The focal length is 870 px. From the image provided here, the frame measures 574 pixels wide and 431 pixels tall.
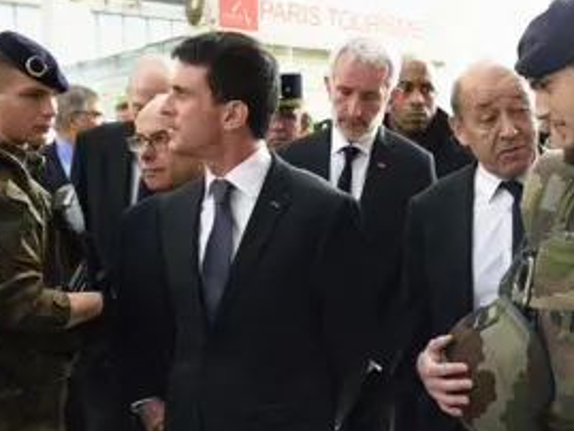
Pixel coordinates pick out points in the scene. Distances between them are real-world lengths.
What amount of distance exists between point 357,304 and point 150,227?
59 centimetres

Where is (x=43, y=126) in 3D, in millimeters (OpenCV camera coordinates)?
(-662, -236, 2476)

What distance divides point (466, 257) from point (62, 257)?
1.16 m

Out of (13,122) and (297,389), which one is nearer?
(297,389)

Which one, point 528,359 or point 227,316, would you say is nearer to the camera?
point 528,359

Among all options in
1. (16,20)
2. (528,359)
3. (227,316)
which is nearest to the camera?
(528,359)

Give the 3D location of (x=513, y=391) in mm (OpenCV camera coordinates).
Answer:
(401, 312, 1503)

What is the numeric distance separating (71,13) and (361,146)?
40.1ft

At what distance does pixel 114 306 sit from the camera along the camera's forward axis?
2423 mm

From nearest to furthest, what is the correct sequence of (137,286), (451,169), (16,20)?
(137,286)
(451,169)
(16,20)

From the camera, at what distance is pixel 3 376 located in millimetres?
2283

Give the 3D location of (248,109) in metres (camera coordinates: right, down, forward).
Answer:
(-0.08, -0.24, 2.03)

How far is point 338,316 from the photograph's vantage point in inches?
77.7

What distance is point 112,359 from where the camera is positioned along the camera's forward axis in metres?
2.58

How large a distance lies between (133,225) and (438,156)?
1.55m

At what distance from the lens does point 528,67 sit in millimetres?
1527

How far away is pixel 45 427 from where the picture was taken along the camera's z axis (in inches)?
91.4

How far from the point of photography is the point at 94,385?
9.72 feet

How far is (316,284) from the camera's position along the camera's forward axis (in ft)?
6.42

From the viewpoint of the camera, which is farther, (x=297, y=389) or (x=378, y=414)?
(x=378, y=414)

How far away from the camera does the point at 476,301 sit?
83.8 inches

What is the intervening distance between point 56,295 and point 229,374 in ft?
1.90

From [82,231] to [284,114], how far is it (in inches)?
62.7
